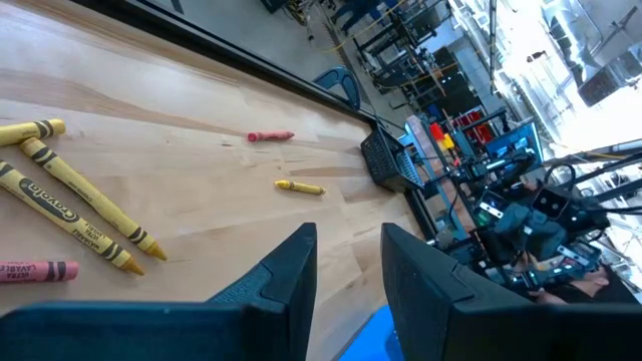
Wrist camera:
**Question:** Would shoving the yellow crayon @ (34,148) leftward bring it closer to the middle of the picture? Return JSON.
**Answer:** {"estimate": "no"}

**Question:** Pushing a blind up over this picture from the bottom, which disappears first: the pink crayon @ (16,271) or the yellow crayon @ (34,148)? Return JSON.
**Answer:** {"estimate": "the pink crayon"}

